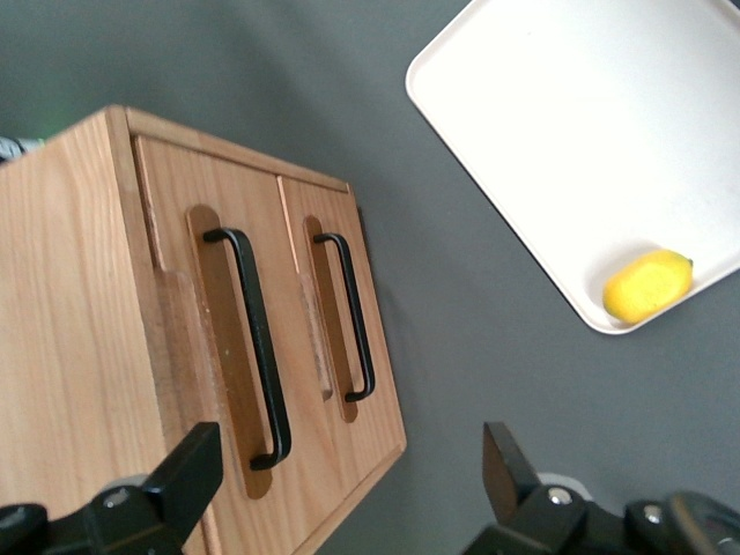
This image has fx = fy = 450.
Prompt: In this image, which is closer: the yellow fruit or the handle at (237, 239)?
A) the handle B) the yellow fruit
Response: A

Prompt: What's the yellow fruit's width?
A) 0.079 m B) 0.050 m
Response: B

